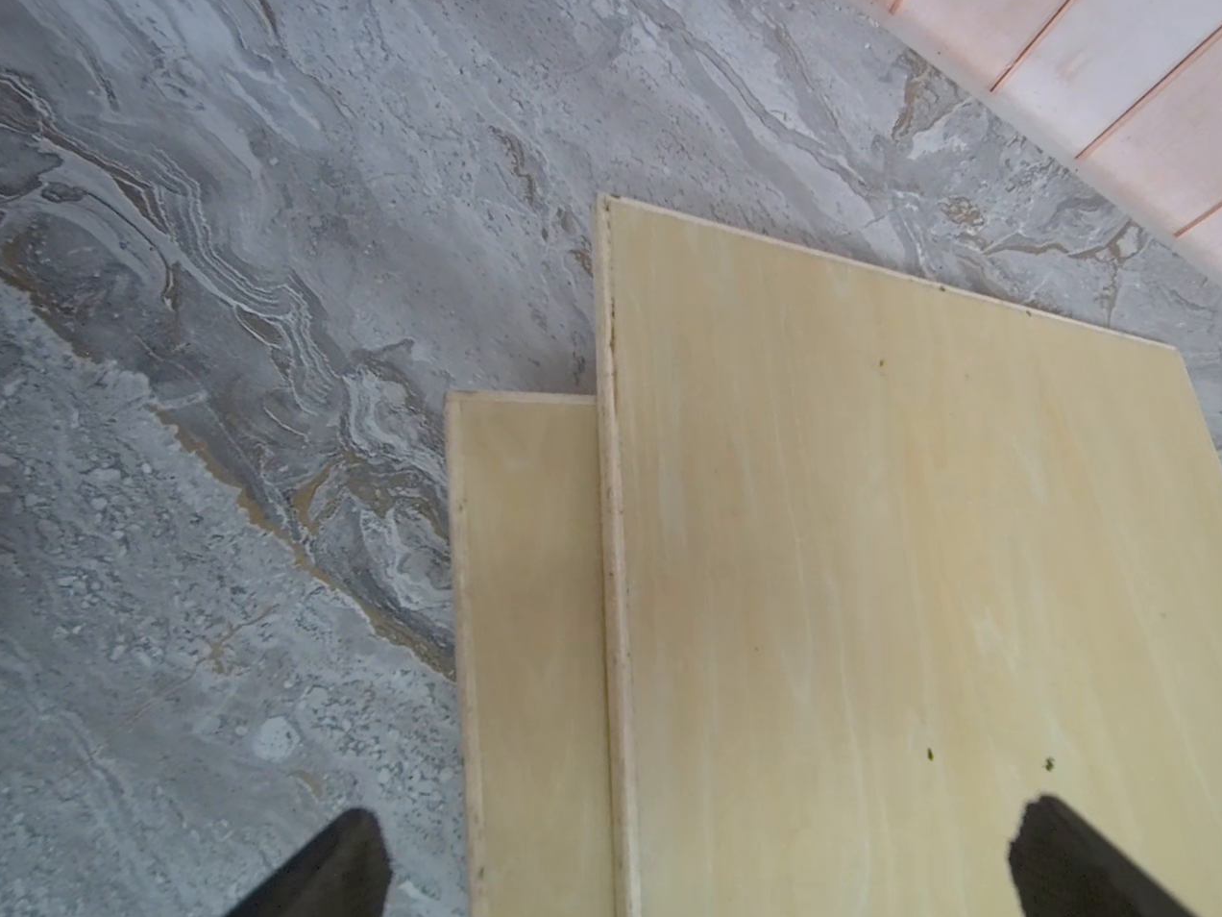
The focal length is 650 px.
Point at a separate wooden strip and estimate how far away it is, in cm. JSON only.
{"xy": [523, 439], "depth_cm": 16.9}
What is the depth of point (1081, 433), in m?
0.271
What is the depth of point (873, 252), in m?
0.287
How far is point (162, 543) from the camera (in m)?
0.176
